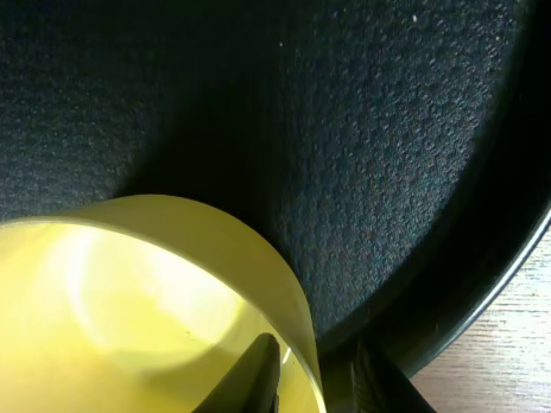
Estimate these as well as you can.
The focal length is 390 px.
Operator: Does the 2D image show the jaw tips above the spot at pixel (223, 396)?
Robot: Yes
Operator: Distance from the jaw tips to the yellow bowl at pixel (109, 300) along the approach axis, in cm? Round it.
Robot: 5 centimeters
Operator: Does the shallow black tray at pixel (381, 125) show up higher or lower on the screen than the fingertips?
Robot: Higher
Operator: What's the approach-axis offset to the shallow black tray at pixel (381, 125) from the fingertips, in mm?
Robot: 43 millimeters
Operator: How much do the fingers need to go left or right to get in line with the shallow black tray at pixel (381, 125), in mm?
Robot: Right by 20 millimeters
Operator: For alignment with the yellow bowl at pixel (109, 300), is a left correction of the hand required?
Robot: Yes
